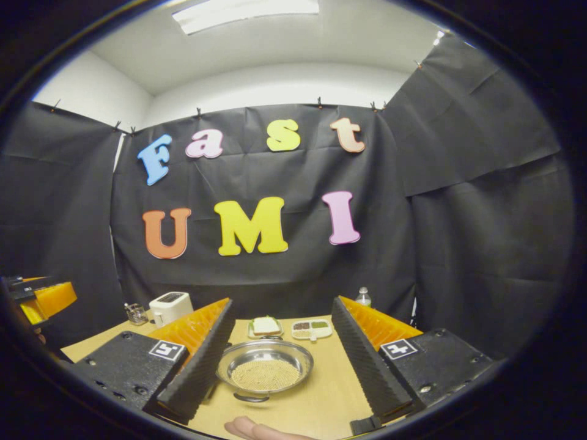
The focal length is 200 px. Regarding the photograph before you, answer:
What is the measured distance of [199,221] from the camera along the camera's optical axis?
95.6 centimetres

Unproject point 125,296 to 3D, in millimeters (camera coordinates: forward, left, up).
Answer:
(811, 1046, -541)

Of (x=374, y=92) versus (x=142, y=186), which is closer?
(x=142, y=186)

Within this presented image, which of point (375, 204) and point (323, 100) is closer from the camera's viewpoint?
point (375, 204)

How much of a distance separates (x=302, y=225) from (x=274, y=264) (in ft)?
0.89

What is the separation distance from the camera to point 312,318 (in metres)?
0.80

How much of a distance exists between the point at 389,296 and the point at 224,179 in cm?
117.3

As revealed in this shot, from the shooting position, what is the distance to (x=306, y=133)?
1081 mm

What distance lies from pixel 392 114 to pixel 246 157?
974 millimetres

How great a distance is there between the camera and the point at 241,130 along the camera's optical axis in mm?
1075

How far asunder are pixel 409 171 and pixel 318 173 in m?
0.52

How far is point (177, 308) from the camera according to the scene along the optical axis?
2.067ft

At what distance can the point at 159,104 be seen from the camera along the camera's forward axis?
1.61 m

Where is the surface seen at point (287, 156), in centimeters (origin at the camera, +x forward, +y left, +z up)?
(104.6, 3.2, 39.7)

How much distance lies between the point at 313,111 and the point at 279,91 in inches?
34.76

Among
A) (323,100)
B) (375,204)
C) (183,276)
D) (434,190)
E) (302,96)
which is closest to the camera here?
(434,190)

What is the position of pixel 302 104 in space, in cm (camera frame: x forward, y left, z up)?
(112.4, -7.8, 88.7)

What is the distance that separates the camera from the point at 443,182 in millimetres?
695

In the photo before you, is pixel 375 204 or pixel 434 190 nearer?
pixel 434 190

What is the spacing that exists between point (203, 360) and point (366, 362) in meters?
0.08

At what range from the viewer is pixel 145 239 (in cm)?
88.7

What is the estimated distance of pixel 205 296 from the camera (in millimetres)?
897

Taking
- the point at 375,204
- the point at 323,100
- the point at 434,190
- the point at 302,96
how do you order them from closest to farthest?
the point at 434,190 → the point at 375,204 → the point at 323,100 → the point at 302,96
